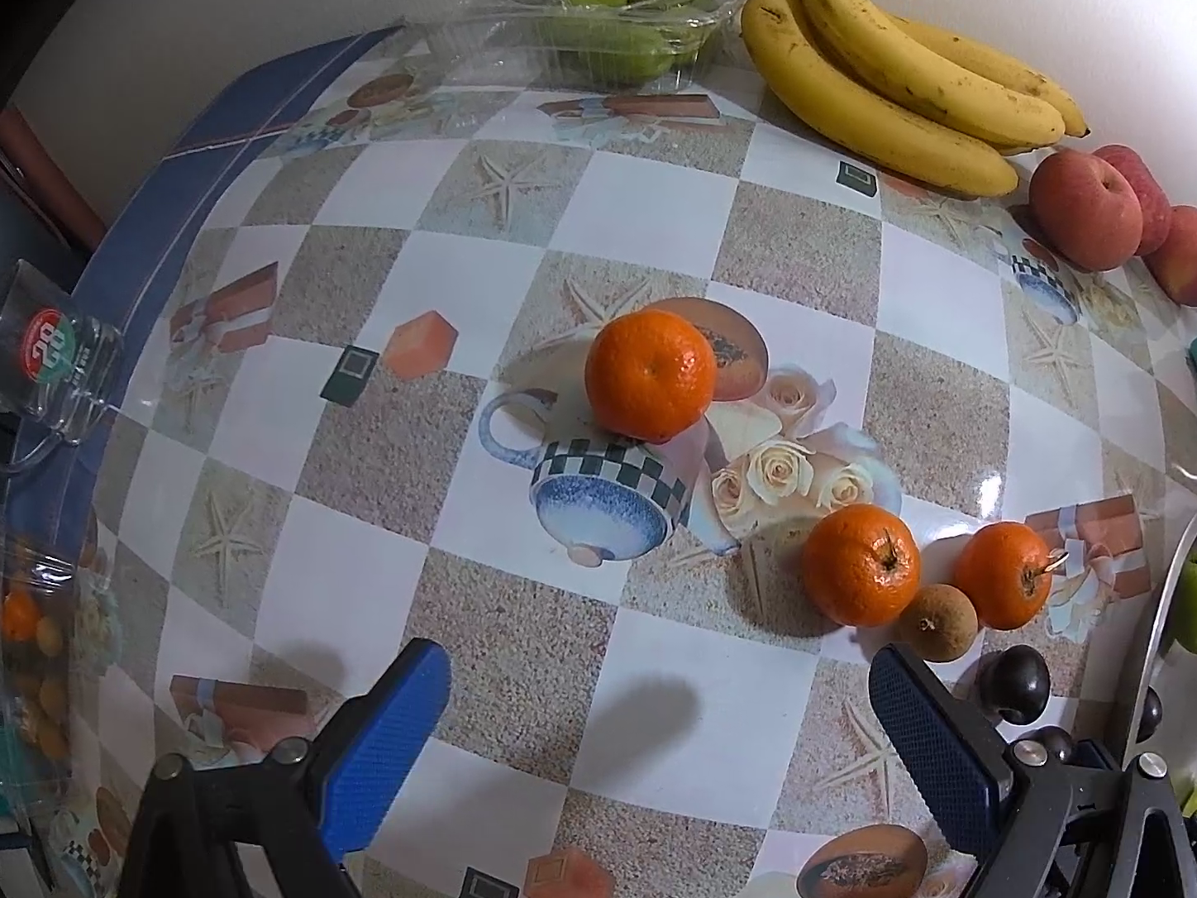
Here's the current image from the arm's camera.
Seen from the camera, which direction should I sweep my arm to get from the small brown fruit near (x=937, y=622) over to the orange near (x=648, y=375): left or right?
Left

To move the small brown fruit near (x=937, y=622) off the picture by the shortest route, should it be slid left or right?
Right

